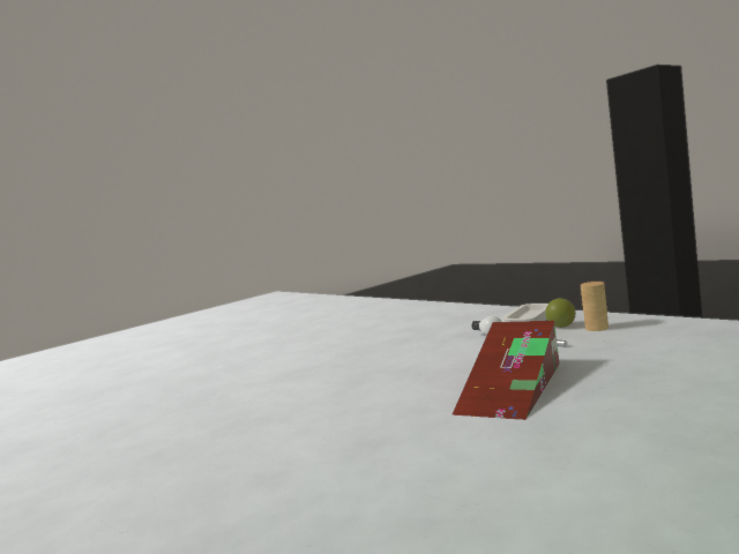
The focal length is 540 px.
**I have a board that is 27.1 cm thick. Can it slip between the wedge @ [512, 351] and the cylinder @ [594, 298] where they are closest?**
no

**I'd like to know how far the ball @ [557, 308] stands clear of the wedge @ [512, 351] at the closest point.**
13.3 cm

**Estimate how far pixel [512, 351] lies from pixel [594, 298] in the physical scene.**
19.1 cm

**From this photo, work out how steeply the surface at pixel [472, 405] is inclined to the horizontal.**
19 deg

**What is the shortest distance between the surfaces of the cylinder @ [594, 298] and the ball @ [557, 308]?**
1.4 cm

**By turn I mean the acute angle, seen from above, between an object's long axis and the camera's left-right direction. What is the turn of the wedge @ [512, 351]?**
60 deg

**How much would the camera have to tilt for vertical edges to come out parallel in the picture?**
8 deg

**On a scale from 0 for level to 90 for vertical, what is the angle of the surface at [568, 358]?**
0 deg

